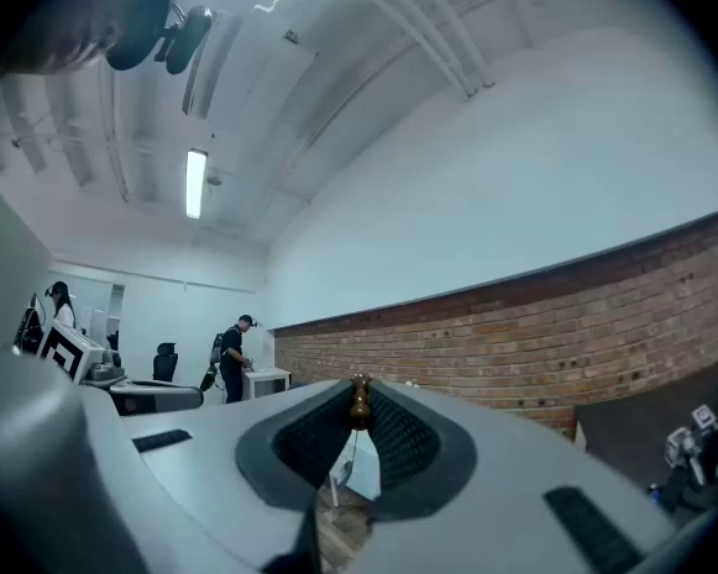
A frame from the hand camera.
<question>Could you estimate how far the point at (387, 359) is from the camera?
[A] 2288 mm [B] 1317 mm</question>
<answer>B</answer>
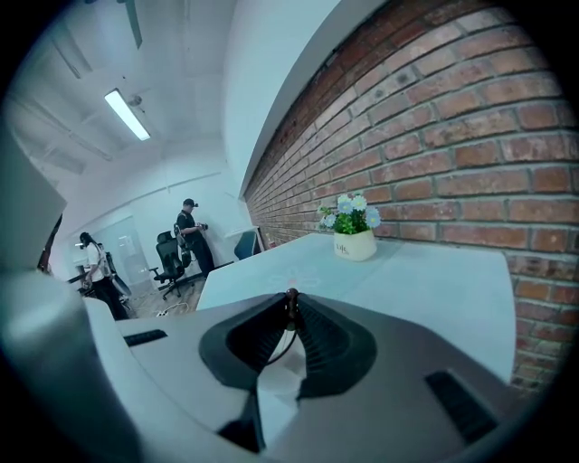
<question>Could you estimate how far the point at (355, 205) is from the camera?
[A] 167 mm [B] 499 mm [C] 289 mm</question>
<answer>C</answer>
